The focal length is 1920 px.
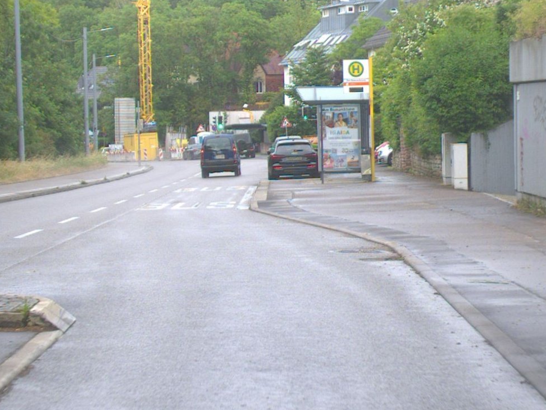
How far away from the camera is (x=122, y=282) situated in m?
19.8

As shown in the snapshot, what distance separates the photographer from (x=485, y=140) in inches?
1818

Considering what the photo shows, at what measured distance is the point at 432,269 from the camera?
21515mm

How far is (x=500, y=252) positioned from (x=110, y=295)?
6.65 m

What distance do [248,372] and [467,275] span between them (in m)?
7.97

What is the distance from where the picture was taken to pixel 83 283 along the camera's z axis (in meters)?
19.8

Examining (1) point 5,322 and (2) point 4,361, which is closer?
(2) point 4,361

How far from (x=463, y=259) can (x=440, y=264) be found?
89cm

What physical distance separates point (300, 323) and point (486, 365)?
294 cm

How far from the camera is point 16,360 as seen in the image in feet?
41.6

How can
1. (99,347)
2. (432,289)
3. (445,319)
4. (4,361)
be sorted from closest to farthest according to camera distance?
(4,361) → (99,347) → (445,319) → (432,289)

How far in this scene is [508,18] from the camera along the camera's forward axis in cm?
5305

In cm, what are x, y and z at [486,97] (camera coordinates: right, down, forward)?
(508, -256, 4576)

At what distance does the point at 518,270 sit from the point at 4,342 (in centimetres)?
801

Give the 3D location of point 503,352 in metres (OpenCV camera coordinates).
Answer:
(1.59, 1.01, 13.27)

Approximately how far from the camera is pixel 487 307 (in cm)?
1651

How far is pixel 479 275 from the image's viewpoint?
19878 mm

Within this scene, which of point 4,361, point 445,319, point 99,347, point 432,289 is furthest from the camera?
point 432,289

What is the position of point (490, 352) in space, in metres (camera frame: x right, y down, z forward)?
(1.53, 1.03, 13.53)

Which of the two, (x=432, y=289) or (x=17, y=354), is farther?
(x=432, y=289)

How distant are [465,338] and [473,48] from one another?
32555 mm

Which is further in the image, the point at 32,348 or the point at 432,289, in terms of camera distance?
the point at 432,289

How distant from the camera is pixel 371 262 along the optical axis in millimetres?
22986
